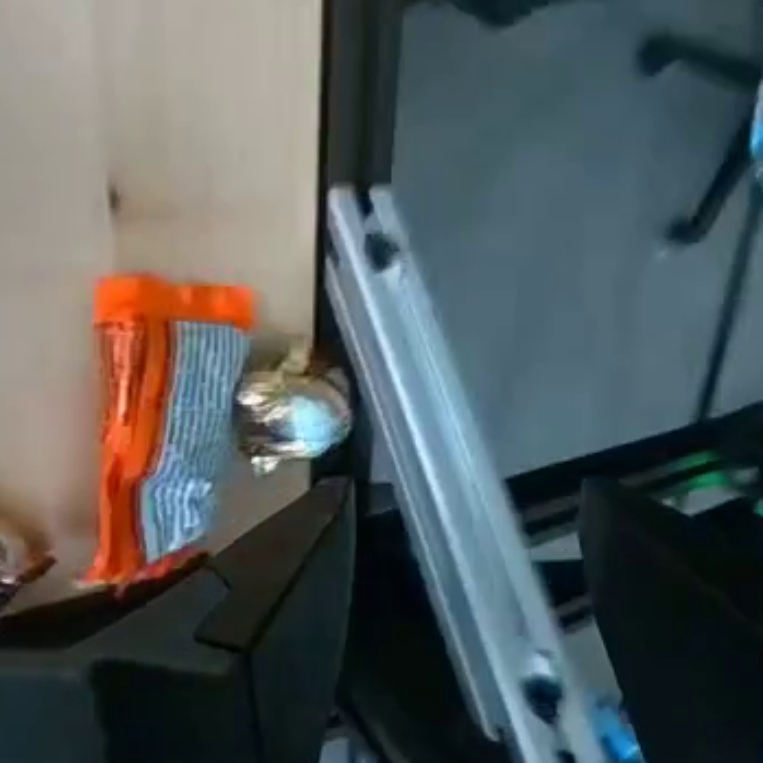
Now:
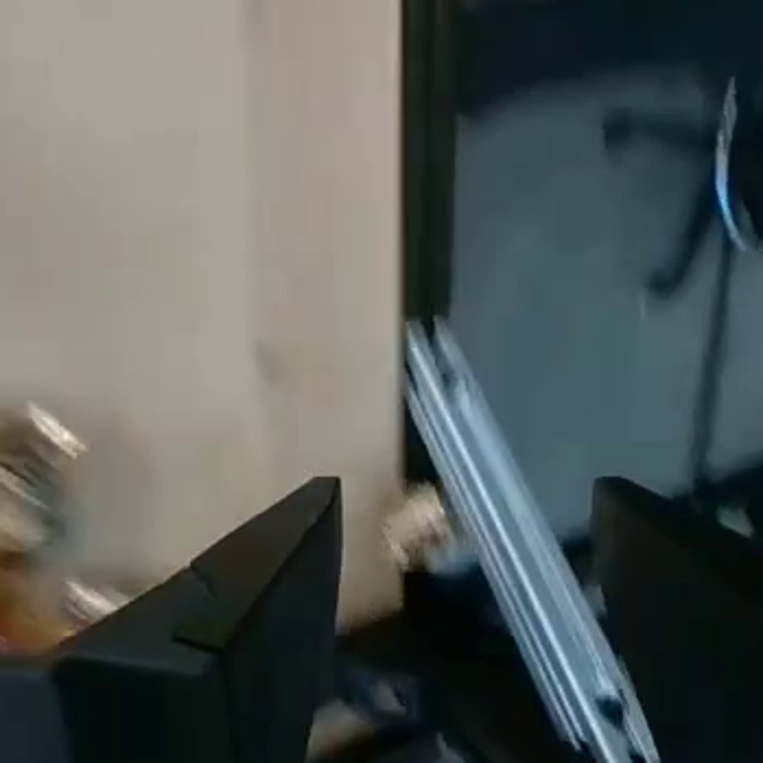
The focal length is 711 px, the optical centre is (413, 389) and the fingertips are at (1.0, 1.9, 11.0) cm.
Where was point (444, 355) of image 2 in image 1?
[378, 228]
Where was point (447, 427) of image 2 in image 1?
[367, 315]
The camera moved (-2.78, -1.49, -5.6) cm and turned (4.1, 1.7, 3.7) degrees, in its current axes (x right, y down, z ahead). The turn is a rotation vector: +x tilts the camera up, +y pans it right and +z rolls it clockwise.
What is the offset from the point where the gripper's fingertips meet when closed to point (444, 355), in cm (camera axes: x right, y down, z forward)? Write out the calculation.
In image 1: (378, 228)
Lens distortion: small
Without the rotation = (378, 228) rotated by (-4.1, -1.7, -3.7) degrees = (349, 284)
Disparity in x = 349 - 444 = -95 px
Pixels from centre = 349 - 413 = -64 px
Depth = (focal length · move right - pixels from centre · move ahead) / disparity = (711 · (-2.78) - (-64) · (-5.6)) / (-95) = (-1976.58 - 358.4) / (-95) = -2334.98 / (-95) = 24.6 cm
Right of the camera = (x - centre x) · depth / focal length = (444 - 413) · 24.6 / 711 = 1.1 cm
Down from the camera = (y - centre y) · depth / focal length = (355 - 389) · 24.6 / 711 = -1.2 cm
From the fingertips = (right, down, depth) - fingertips = (1.1, -1.2, 24.6) - (1.0, 1.9, 11.0) = (0.1, -3.1, 13.6) cm
Between the fingers? no
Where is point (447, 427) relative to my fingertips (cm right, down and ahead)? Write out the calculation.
In image 1: (367, 315)
Lens distortion: small
Without the rotation = (367, 315) rotated by (-4.1, -1.7, -3.7) degrees = (343, 370)
Disparity in x = 343 - 447 = -104 px
Pixels from centre = 343 - 413 = -70 px
Depth = (focal length · move right - pixels from centre · move ahead) / disparity = (711 · (-2.78) - (-70) · (-5.6)) / (-104) = (-1976.58 - 392) / (-104) = -2368.58 / (-104) = 22.8 cm
Right of the camera = (x - centre x) · depth / focal length = (447 - 413) · 22.8 / 711 = 1.1 cm
Down from the camera = (y - centre y) · depth / focal length = (427 - 389) · 22.8 / 711 = 1.2 cm
From the fingertips = (right, down, depth) - fingertips = (1.1, 1.2, 22.8) - (1.0, 1.9, 11.0) = (0.1, -0.7, 11.8) cm
Between the fingers? no
